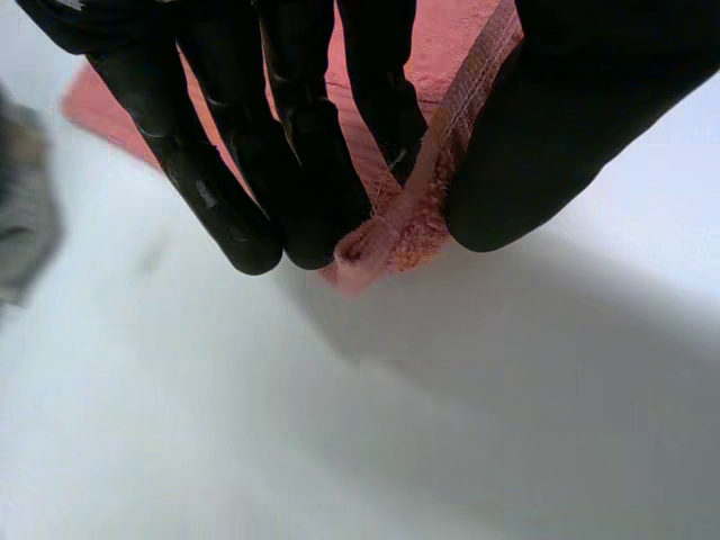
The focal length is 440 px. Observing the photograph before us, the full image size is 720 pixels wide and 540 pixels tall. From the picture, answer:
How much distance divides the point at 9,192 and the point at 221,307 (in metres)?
0.179

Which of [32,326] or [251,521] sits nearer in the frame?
[251,521]

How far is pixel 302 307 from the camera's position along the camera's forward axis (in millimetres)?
200

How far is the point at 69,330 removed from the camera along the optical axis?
0.258 metres

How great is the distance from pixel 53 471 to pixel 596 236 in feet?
0.933

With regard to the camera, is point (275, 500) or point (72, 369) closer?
point (275, 500)

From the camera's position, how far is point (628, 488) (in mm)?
137

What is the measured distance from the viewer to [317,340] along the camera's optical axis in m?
0.192

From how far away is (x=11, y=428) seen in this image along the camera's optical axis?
25.4 cm

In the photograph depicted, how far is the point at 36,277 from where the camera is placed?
28.4 cm

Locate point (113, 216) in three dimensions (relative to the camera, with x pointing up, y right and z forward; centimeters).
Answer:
(3.5, -15.4, 27.2)

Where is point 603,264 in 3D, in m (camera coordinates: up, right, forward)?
(0.003, 0.086, 0.157)

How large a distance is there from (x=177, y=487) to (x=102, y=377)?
0.258ft

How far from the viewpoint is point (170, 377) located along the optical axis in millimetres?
219

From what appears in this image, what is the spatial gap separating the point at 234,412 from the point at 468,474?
10.5 cm

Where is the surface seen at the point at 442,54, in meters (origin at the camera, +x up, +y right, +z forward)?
(0.099, 0.037, 0.199)

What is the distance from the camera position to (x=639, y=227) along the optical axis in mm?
156

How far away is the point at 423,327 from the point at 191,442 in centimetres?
12.2

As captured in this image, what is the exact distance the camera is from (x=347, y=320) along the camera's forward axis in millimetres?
189

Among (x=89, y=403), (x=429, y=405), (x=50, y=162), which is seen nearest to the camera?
(x=429, y=405)

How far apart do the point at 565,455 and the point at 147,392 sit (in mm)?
191

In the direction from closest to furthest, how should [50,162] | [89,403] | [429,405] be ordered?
1. [429,405]
2. [89,403]
3. [50,162]

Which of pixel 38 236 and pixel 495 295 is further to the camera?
pixel 38 236
